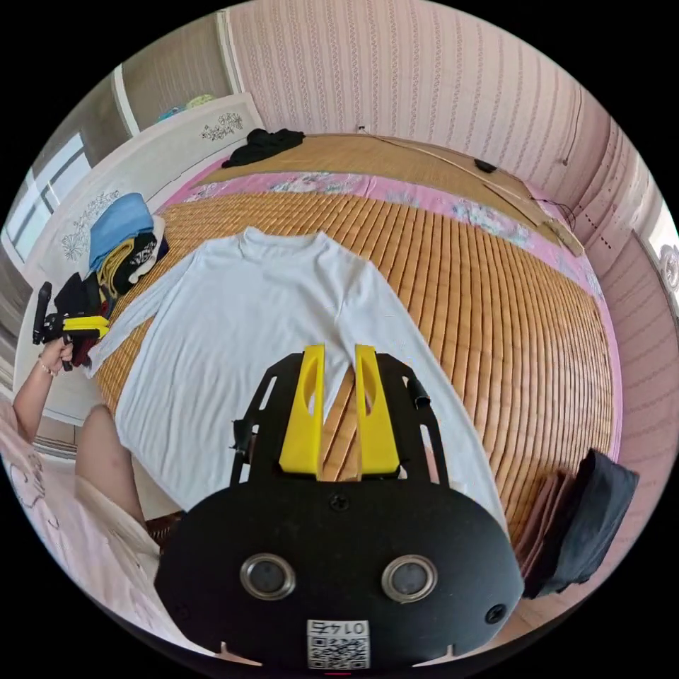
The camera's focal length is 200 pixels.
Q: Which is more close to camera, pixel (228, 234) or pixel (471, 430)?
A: Pixel (471, 430).
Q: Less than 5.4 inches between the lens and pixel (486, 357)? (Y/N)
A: N.
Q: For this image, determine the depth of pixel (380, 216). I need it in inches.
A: 14.7 inches.
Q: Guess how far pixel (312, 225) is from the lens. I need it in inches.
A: 14.3 inches.
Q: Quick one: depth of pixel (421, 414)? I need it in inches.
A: 2.9 inches.
